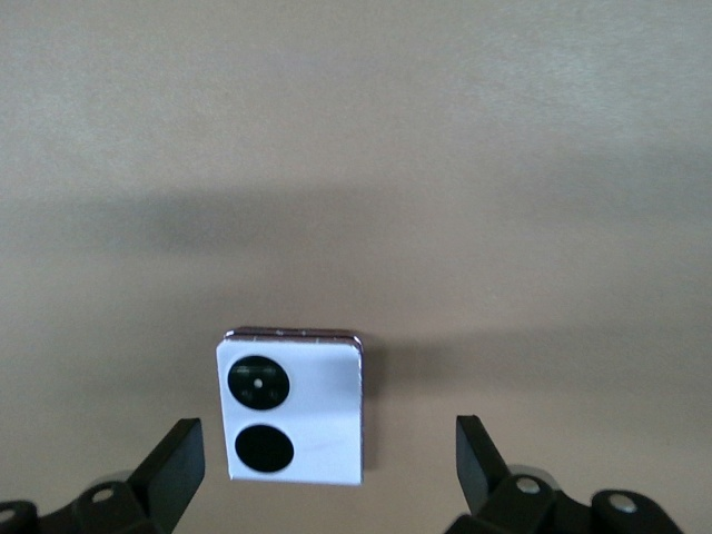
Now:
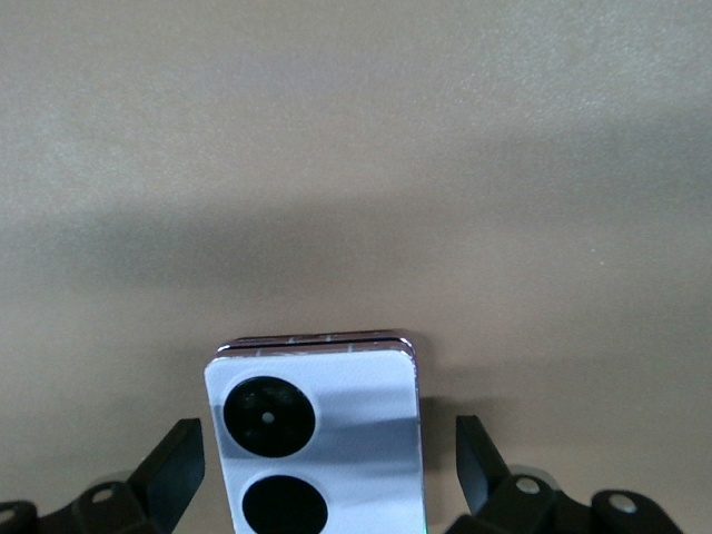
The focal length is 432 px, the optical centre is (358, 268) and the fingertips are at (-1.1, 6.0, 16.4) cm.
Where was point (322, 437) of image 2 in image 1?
[293, 401]
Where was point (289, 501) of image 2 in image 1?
[268, 443]
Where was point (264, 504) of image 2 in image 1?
[250, 443]
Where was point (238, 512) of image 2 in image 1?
[232, 448]
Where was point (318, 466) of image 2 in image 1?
[290, 421]
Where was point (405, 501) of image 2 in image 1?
[348, 448]
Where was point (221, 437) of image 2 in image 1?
[224, 394]
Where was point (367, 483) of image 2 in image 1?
[322, 434]
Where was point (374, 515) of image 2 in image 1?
[326, 458]
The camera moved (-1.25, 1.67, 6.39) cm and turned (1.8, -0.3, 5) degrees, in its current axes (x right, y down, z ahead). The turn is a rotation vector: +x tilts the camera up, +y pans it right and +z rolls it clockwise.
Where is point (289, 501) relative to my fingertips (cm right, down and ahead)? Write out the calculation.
Match in image 1: (268, 443)
Lens distortion: small
Without the rotation = (268, 443) rotated by (-1.8, 0.3, -5) degrees = (286, 466)
Parallax in y = 466 − 501 = -35 px
Pixels from centre = 466 − 268 = 198 px
Depth = (focal length × move down − pixels from centre × move ahead) ÷ parallax = (432 × 1.67 − 198 × 6.39) ÷ (-35) = (721.44 − 1265.22) ÷ (-35) = -543.78 ÷ (-35) = 15.5 cm
Right of the camera = (x − centre x) × depth ÷ focal length = (289 − 358) × 15.5 ÷ 432 = -2.5 cm
Down from the camera = (y − centre y) × depth ÷ focal length = (501 − 268) × 15.5 ÷ 432 = 8.4 cm
Offset = (right, down, depth) − fingertips = (-2.5, 8.4, 15.5) − (-1.1, 6.0, 16.4) = (-1.4, 2.4, -0.9) cm
If I closed now, would that point be between the fingertips? no
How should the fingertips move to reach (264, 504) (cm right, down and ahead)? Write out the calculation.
Match in image 1: (250, 443)
Lens distortion: small
Without the rotation = (250, 443) rotated by (-1.8, 0.3, -5) degrees = (267, 468)
Parallax in y = 468 − 504 = -36 px
Pixels from centre = 468 − 268 = 200 px
Depth = (focal length × move down − pixels from centre × move ahead) ÷ parallax = (432 × 1.67 − 200 × 6.39) ÷ (-36) = (721.44 − 1278) ÷ (-36) = -556.56 ÷ (-36) = 15.5 cm
Right of the camera = (x − centre x) × depth ÷ focal length = (264 − 358) × 15.5 ÷ 432 = -3.4 cm
Down from the camera = (y − centre y) × depth ÷ focal length = (504 − 268) × 15.5 ÷ 432 = 8.5 cm
Offset = (right, down, depth) − fingertips = (-3.4, 8.5, 15.5) − (-1.1, 6.0, 16.4) = (-2.3, 2.5, -0.9) cm
If I closed now, would that point be between the fingertips? no
